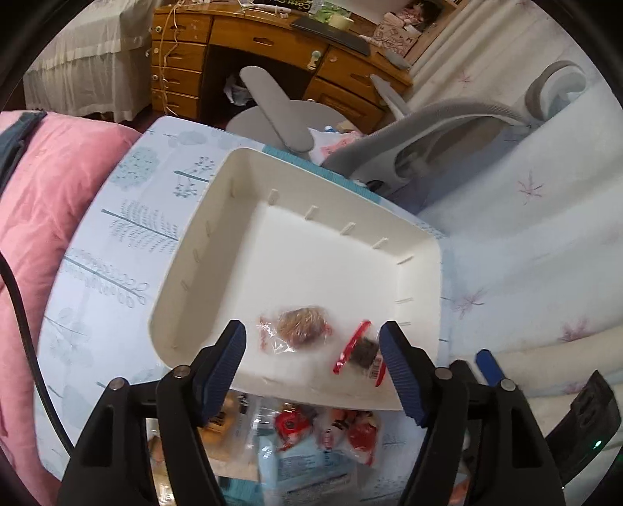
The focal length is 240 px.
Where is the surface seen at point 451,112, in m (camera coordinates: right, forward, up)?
(0.186, 0.229, 0.199)

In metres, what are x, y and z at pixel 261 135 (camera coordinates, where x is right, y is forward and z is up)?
(-0.149, 0.644, 0.389)

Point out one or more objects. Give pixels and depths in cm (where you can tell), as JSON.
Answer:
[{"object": "white plastic bin", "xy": [218, 249], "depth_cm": 28.8}, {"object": "clear-wrapped round brown snack", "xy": [302, 325]}, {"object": "red-edged wrapper", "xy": [362, 352], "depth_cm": 31.8}, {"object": "pink quilt", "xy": [43, 218]}]

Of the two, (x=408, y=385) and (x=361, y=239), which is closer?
(x=408, y=385)

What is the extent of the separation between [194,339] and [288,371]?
0.394 ft

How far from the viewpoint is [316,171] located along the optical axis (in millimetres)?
402

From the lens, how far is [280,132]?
14.88 inches

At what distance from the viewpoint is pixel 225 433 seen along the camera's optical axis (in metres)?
0.190

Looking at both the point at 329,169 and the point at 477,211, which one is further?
the point at 329,169

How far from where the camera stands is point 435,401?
64 millimetres

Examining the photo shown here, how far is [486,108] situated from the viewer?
7.85 inches

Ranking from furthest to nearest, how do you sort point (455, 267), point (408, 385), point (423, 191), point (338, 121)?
point (338, 121) > point (423, 191) > point (455, 267) > point (408, 385)

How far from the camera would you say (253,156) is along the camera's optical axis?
0.264 m

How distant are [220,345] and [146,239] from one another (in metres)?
0.255

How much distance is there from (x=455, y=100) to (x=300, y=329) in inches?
14.13

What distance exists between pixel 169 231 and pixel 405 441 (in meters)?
0.488

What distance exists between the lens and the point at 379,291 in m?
0.365

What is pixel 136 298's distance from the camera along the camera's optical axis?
23.6cm
